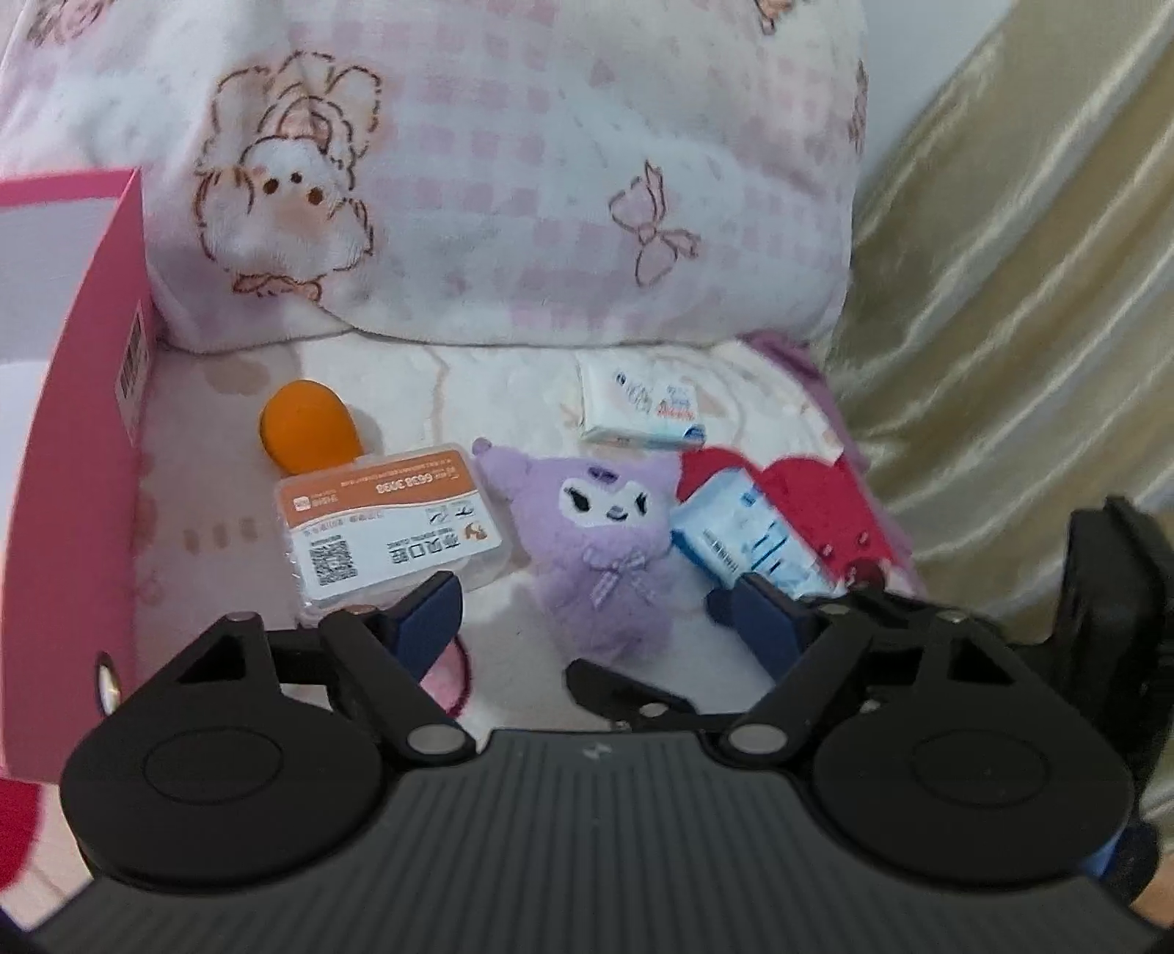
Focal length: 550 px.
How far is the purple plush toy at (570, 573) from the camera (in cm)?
25.5
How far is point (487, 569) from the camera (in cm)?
21.8
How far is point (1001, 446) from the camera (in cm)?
52.4
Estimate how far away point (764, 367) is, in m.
0.422
